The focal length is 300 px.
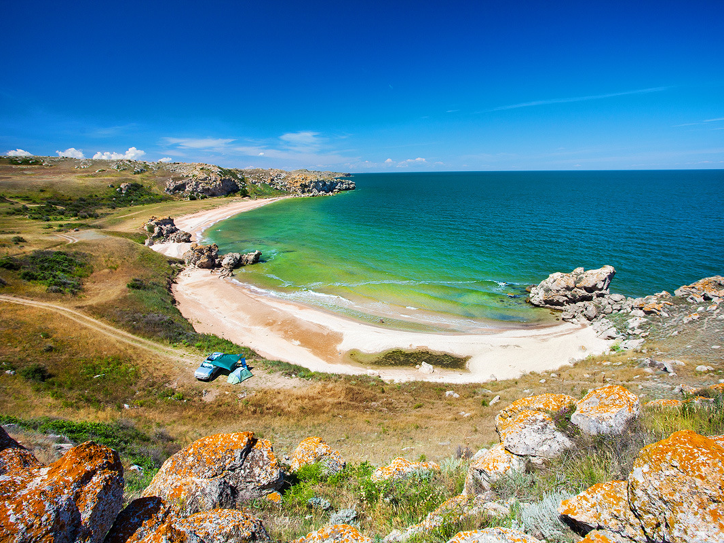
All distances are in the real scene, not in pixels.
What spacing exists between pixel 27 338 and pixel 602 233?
80.7m

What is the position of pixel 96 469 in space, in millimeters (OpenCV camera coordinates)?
(-4020, 3010, 4712)

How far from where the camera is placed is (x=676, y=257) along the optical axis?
42.9 m

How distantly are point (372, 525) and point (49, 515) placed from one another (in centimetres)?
534

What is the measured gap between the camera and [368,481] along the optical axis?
748cm

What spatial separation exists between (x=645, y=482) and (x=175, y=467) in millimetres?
8651

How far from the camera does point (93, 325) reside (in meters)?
23.2

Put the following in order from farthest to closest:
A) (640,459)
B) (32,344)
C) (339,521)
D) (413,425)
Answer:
1. (32,344)
2. (413,425)
3. (339,521)
4. (640,459)

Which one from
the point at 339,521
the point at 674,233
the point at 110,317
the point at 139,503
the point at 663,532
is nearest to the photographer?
the point at 663,532

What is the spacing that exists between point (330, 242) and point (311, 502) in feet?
191

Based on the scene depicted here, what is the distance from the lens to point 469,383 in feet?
69.4

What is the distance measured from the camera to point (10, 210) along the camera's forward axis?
55439 mm

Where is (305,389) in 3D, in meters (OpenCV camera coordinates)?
(-3.56, 7.52, 19.22)

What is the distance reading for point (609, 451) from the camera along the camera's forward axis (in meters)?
5.96

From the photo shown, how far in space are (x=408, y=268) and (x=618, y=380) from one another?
3300 centimetres

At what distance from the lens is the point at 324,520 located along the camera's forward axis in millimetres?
6574

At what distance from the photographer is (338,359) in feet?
82.7

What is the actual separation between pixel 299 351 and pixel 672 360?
25.2 metres

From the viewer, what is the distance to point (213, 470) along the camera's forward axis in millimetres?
7060

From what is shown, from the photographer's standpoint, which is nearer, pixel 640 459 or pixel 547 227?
pixel 640 459

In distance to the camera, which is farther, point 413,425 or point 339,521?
point 413,425

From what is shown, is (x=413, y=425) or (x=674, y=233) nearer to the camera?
(x=413, y=425)

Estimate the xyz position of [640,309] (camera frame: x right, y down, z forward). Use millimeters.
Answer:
(25274, 3480, 26393)
